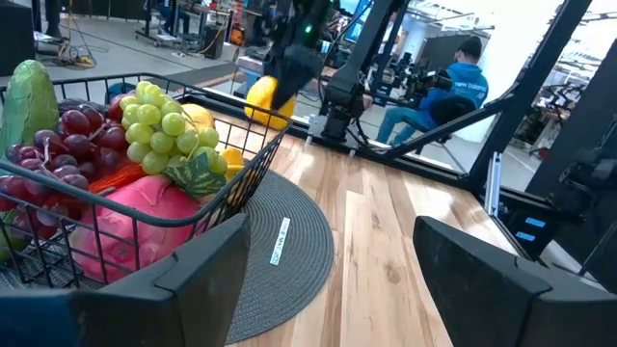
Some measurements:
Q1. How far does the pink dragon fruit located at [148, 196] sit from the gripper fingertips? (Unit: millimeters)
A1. 195 mm

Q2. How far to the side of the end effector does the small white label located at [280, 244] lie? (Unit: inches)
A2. left by 1.9 in

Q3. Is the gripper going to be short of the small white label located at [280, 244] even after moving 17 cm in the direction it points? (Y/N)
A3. Y

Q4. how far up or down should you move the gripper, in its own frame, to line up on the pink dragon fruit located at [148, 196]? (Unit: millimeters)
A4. down by 44 mm

